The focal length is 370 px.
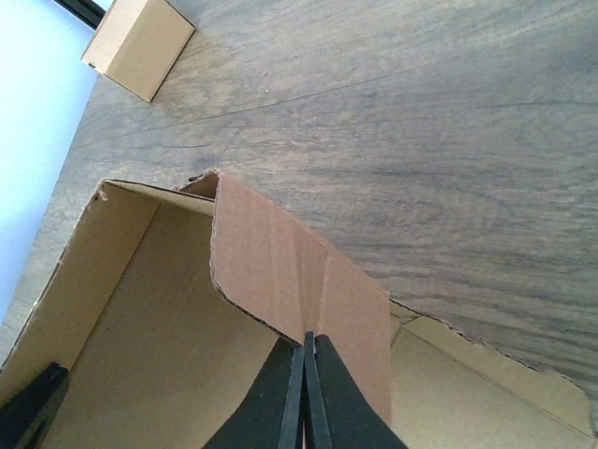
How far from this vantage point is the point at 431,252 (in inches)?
8.31

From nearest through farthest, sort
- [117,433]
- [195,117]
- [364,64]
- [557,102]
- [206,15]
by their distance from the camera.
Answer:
[117,433] < [557,102] < [364,64] < [195,117] < [206,15]

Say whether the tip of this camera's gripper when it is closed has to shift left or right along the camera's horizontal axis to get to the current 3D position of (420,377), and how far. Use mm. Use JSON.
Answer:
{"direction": "right", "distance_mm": 64}

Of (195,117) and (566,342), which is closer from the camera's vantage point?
(566,342)

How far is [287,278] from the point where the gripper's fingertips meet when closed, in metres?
0.021

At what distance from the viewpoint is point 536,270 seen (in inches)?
7.05

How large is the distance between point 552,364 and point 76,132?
651 millimetres

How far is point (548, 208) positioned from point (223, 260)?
0.175 m

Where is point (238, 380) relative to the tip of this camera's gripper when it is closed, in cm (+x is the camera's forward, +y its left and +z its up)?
(8.9, 3.1, -4.5)

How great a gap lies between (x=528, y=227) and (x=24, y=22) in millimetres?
739

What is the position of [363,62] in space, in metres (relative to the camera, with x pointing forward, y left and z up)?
(0.285, -0.052, 0.127)

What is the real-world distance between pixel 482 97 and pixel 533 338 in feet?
0.462

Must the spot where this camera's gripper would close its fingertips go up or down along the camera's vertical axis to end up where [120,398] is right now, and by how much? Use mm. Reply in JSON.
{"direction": "down", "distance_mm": 42}

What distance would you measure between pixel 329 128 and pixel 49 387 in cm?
23.4

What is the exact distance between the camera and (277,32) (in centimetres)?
35.9

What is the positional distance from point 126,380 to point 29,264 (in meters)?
0.470

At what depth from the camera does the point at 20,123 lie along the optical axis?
564 mm

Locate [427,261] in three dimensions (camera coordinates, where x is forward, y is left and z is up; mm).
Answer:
(210, -75, -21)

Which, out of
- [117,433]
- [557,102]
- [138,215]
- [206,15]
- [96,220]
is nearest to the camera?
[96,220]

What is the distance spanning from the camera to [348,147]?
0.877 feet

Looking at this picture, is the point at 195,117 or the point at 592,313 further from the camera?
the point at 195,117

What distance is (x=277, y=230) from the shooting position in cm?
11.0

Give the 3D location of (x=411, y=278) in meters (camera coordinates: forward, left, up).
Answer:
(0.213, -0.067, -0.031)

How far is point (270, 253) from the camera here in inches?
4.03

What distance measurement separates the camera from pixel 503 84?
8.56 inches

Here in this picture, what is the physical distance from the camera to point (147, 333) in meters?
0.159

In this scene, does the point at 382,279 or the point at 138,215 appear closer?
the point at 138,215
